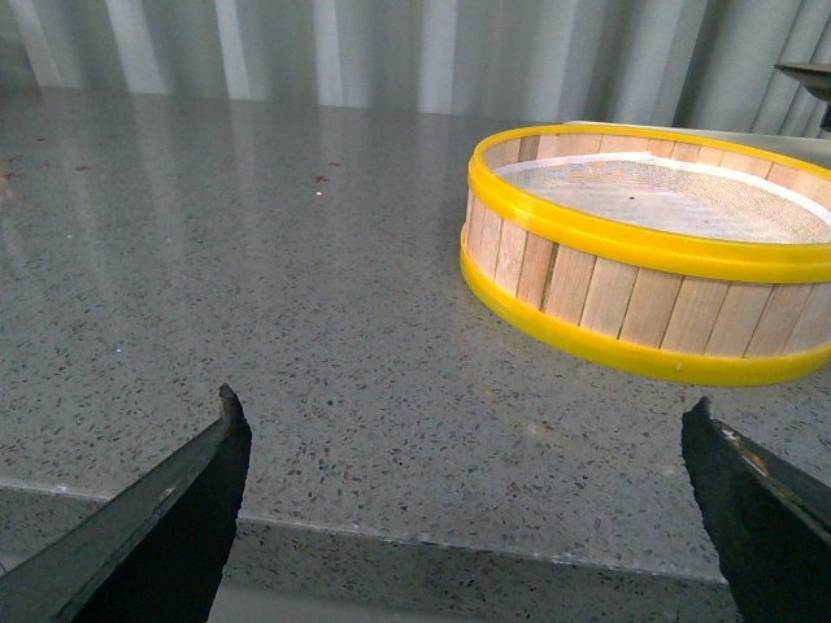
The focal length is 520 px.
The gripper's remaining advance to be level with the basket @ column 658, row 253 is 112 mm.
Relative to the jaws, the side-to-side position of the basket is 87 mm right.
